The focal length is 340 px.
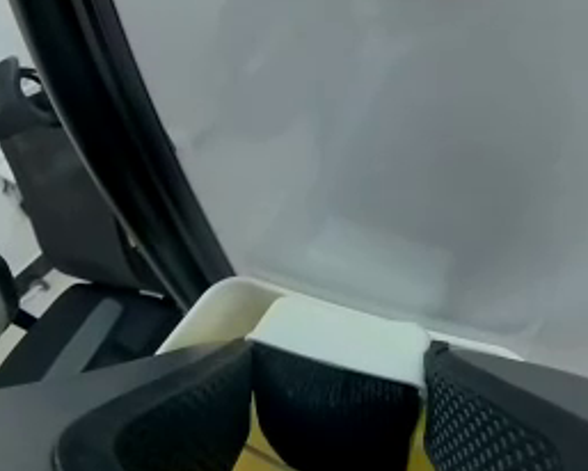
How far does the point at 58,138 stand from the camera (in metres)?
0.728

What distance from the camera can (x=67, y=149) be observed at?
2.400 feet

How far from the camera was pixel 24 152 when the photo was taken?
32.34 inches

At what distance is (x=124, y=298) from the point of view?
0.894 metres

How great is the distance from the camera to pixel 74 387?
0.276 ft

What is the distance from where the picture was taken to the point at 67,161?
755 mm

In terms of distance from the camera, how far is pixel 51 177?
2.647 feet

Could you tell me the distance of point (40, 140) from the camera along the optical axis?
0.760 metres
